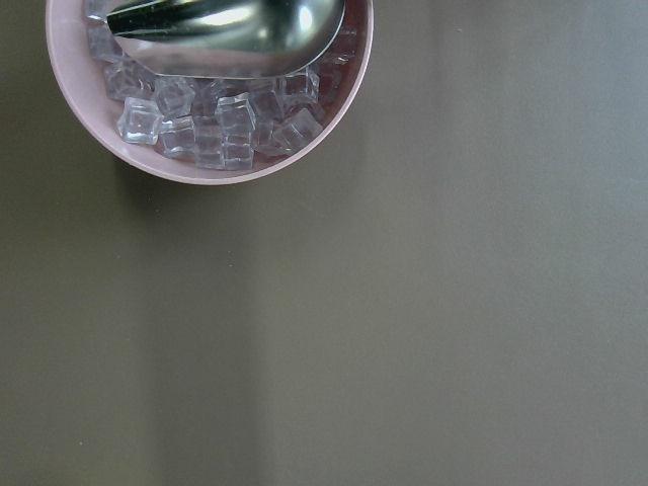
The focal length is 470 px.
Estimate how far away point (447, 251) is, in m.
0.39
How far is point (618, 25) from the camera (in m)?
0.39
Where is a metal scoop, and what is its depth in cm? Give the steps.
Position in the image: (239, 39)
Edges: (115, 39), (332, 39)
Size in the image = 332 − 115 = 217 px
Physical size ≈ 14.1 cm
Depth = focal length × physical size / size in the image = 470 × 14.1 / 217 = 30.5 cm
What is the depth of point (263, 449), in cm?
39.2
